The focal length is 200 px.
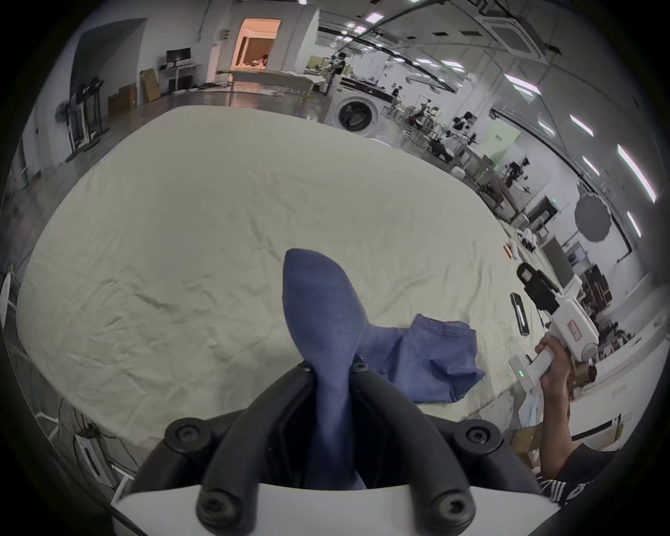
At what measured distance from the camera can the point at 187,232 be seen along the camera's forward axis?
270mm

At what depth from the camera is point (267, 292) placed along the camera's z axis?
0.27m

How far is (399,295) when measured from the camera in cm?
35.3

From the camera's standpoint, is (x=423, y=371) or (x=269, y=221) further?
(x=269, y=221)

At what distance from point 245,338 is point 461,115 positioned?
8069mm

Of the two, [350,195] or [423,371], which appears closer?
[423,371]

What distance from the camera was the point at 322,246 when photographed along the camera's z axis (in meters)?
0.35

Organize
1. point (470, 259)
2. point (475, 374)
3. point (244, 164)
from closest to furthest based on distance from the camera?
point (475, 374) < point (244, 164) < point (470, 259)

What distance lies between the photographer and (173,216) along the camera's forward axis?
0.27m

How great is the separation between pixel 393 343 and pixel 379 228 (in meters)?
0.26

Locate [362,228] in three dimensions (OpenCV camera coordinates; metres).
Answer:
(0.057, -0.086, 0.419)

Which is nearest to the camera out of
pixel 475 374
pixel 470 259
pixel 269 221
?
pixel 475 374

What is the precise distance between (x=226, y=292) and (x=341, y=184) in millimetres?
393

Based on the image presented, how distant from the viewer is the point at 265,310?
0.841 ft

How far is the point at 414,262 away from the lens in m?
0.42

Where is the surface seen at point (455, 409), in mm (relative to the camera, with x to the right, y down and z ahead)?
(218, 257, 256)

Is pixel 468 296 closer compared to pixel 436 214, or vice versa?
pixel 468 296

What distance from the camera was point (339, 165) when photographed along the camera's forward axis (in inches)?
22.10

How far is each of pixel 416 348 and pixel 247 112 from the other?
1058 mm

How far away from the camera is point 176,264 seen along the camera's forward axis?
23.7 centimetres

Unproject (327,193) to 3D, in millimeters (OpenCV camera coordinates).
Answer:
(-19, -180, 451)

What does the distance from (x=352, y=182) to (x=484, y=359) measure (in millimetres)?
573

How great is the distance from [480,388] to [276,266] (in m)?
0.48
